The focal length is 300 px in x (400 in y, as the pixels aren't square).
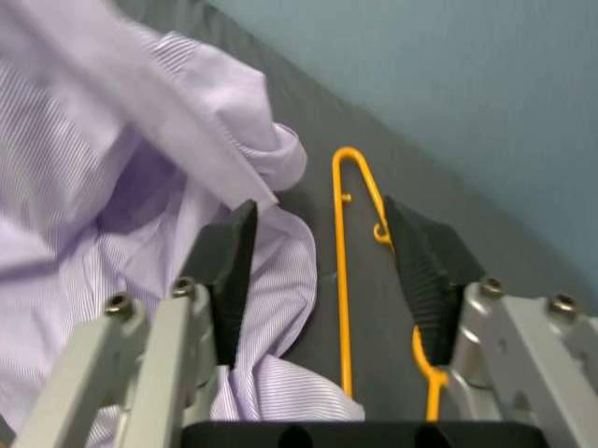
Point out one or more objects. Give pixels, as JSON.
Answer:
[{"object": "hanger", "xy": [341, 281]}, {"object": "shirt", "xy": [112, 159]}]

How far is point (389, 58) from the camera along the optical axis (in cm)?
51.3

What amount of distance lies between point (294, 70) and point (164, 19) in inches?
10.47

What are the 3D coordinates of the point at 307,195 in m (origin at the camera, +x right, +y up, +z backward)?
(0.018, 0.032, -0.435)

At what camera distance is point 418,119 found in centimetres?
52.6

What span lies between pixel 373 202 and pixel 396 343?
0.512ft

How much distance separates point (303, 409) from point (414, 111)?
427 millimetres

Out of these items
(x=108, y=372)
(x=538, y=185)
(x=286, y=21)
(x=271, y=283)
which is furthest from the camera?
(x=286, y=21)

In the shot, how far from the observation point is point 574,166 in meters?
0.420

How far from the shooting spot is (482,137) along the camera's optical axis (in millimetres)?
475

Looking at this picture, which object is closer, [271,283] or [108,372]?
[108,372]

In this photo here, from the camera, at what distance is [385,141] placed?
21.83 inches

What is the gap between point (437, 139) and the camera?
20.49 inches

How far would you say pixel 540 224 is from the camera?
18.81 inches

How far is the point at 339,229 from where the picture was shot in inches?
15.67

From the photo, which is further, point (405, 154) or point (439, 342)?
point (405, 154)

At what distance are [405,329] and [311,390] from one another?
0.160 m

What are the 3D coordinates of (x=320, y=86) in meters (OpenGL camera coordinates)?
(0.049, 0.208, -0.608)
